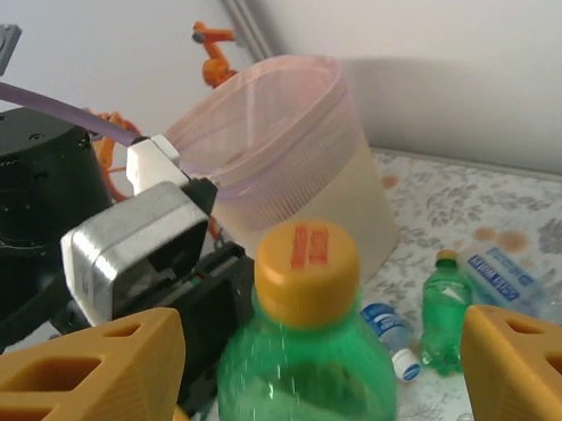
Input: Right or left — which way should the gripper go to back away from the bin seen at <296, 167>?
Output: Right.
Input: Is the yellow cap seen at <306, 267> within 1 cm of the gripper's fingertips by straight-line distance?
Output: No.
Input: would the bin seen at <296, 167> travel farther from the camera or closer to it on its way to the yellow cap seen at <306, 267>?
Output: Closer.
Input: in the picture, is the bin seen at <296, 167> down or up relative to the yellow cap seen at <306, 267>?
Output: Up.
